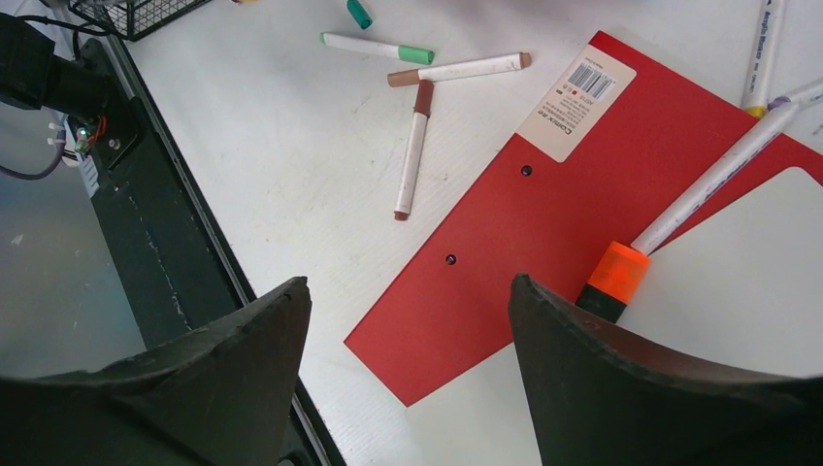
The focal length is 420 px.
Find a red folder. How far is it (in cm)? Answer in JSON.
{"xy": [581, 175], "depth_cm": 29.1}
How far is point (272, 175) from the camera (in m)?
0.420
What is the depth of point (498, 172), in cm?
31.2
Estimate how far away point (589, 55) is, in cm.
29.6
